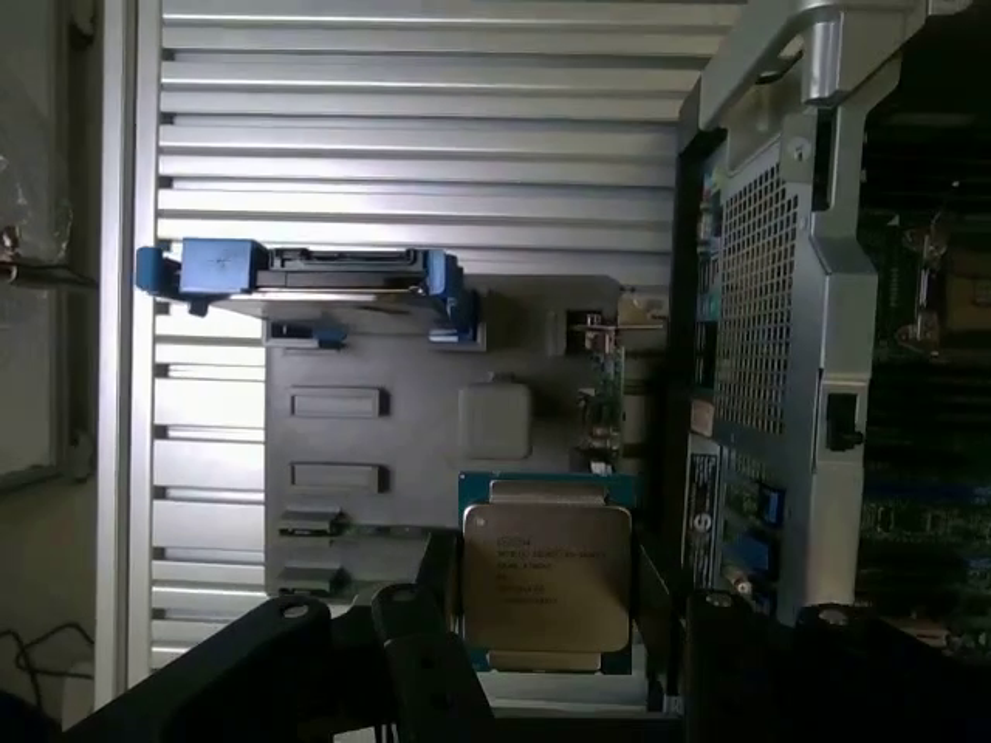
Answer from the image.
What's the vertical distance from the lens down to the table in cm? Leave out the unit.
37.2

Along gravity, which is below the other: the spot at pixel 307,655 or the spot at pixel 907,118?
spot at pixel 907,118

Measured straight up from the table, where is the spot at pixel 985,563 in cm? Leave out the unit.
0.0

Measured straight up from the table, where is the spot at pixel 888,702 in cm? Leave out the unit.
28.7

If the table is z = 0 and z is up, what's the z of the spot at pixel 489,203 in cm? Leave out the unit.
0.0

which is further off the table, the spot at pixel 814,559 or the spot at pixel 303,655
spot at pixel 303,655

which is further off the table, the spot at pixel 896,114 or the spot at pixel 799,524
spot at pixel 799,524

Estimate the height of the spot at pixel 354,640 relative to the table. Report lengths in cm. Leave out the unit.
27.6

